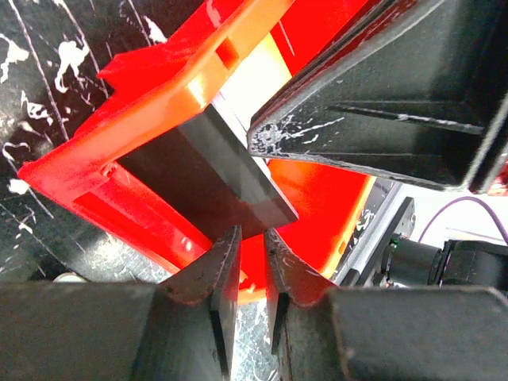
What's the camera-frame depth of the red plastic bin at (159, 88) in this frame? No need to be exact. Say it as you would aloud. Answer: eighty-two millimetres
